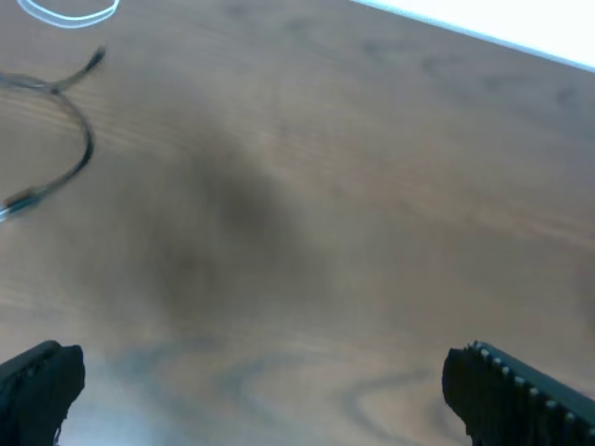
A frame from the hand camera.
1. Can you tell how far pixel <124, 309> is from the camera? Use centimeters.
Approximately 35.6 cm.
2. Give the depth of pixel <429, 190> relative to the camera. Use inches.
Approximately 20.2 in.
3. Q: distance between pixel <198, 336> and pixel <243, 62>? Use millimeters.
Approximately 340 mm.
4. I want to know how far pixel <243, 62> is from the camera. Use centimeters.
Approximately 50.6 cm.
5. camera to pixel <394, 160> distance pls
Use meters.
Approximately 0.514 m.
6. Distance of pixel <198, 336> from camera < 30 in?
Yes.
